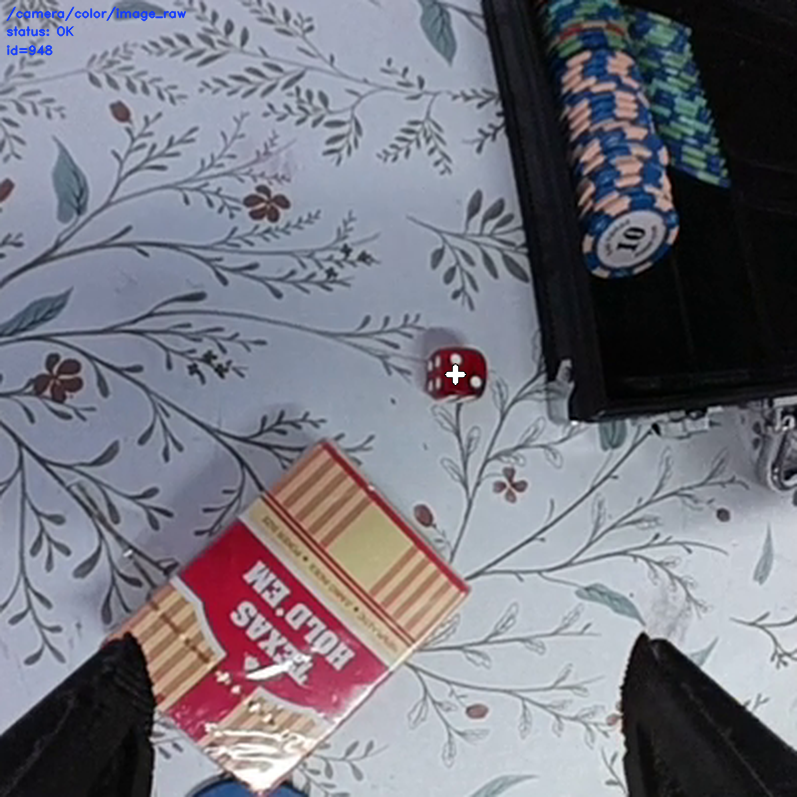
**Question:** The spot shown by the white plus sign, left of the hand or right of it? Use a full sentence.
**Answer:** With the gripper as reference, the spot shown by the white plus sign sits to the right.

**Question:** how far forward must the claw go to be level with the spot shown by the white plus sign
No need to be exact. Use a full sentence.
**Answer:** The gripper's remaining advance to be level with the spot shown by the white plus sign is 5in.

